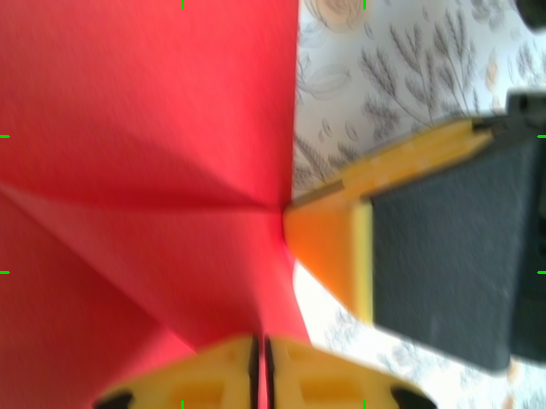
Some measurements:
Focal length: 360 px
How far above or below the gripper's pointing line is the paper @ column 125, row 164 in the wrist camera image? 4.5 cm up
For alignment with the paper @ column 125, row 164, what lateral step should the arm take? 3.5 cm left
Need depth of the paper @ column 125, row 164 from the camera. 9.0 cm
